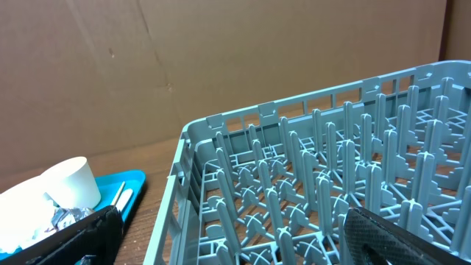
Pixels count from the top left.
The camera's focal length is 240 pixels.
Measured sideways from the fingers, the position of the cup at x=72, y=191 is 27.5 cm to the left.
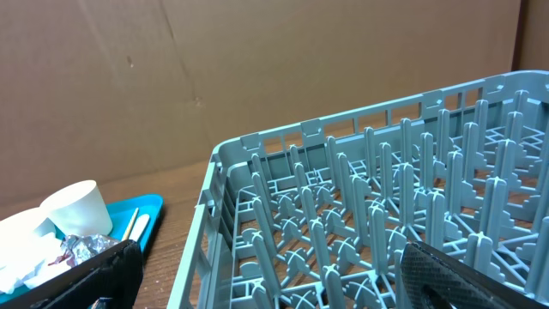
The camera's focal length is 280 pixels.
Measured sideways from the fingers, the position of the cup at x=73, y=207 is 28.1 cm to the left.
